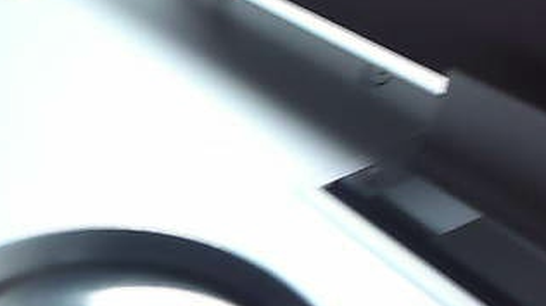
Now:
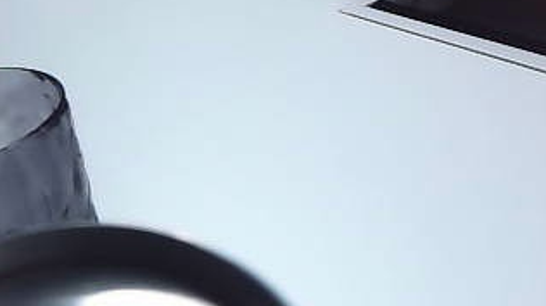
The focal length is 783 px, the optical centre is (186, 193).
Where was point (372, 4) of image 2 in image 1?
[328, 186]
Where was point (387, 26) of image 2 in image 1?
[340, 228]
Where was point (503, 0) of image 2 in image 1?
[470, 210]
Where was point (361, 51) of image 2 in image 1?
[311, 264]
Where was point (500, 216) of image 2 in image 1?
out of view
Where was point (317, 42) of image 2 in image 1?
[263, 236]
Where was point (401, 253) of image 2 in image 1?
out of view
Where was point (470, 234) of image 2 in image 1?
out of view
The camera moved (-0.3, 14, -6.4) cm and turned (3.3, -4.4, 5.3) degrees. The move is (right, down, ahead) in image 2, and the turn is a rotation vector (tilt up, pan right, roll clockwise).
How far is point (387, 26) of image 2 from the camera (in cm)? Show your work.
Match in image 1: (340, 228)
Lens distortion: small
Without the rotation = (340, 228) rotated by (-3.3, 4.4, -5.3) degrees = (409, 257)
Parallax in y = 257 - 26 = 231 px
Pixels from centre = 257 - 193 = 64 px
Depth = (focal length * move down - pixels from centre * move ahead) / parallax = (783 * 14 - 64 * (-6.4)) / 231 = (10962 - (-409.6)) / 231 = 11371.6 / 231 = 49.2 cm
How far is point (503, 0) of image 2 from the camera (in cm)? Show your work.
Match in image 1: (470, 210)
Lens distortion: small
Without the rotation = (470, 210) rotated by (-3.3, 4.4, -5.3) degrees = (543, 226)
Parallax in y = 226 - 0 = 226 px
Pixels from centre = 226 - 193 = 33 px
Depth = (focal length * move down - pixels from centre * move ahead) / parallax = (783 * 14 - 33 * (-6.4)) / 226 = (10962 - (-211.2)) / 226 = 11173.2 / 226 = 49.4 cm
